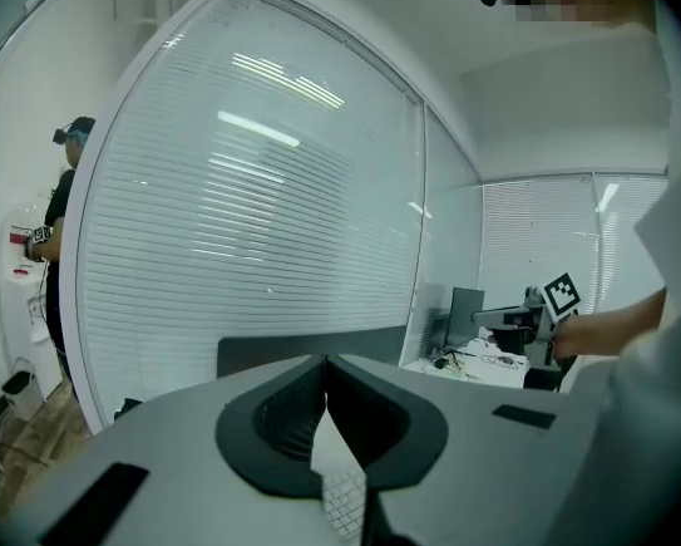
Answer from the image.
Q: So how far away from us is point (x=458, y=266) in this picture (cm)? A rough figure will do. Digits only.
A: 122
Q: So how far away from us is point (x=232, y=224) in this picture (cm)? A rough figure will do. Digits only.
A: 39
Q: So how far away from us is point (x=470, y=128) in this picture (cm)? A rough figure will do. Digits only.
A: 135
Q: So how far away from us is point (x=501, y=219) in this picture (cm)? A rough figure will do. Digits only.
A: 145
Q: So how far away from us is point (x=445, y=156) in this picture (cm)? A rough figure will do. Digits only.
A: 104
